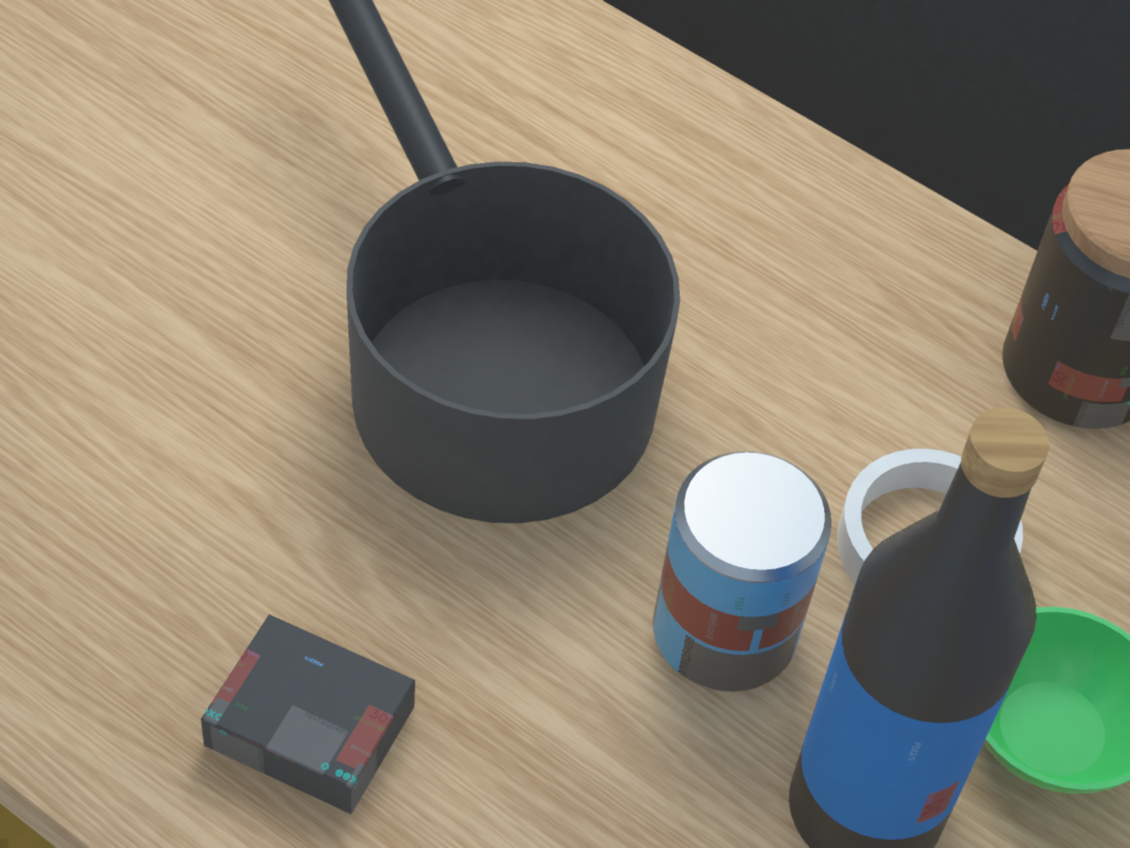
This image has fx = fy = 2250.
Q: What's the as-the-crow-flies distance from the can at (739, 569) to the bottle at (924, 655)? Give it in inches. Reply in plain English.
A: The actual distance between the can at (739, 569) and the bottle at (924, 655) is close to 5.5 in.
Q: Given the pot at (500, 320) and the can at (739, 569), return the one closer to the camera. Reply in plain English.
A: Of the pot at (500, 320) and the can at (739, 569), the camera is closer to the can.
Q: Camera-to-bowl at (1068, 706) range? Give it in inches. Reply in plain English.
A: In camera coordinates, the bowl at (1068, 706) has a depth of 44.4 in.
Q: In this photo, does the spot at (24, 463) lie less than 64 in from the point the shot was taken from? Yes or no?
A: Yes.
